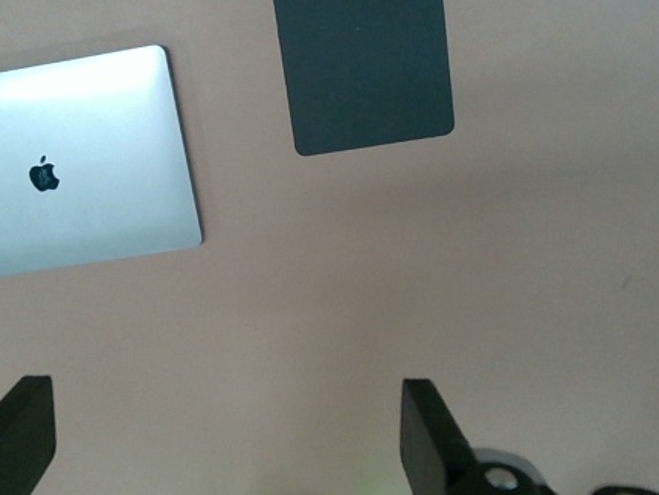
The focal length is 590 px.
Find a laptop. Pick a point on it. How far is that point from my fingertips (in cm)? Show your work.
Where the fingertips would meet: at (227, 409), depth ≈ 16.4 cm
Laptop: at (43, 167), depth ≈ 62.0 cm
Forward = object depth - fingertip depth = 62.0 - 16.4 = 45.6 cm
Right of the fingertips ≈ -22.1 cm
Down from the fingertips ≈ -8.1 cm
Total distance = √(forward² + right² + down²) = √(45.6² + (-22.1)² + (-8.1)²) = 51.3 cm
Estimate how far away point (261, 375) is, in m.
0.678
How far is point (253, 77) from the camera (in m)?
0.599
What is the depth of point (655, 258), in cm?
63.5
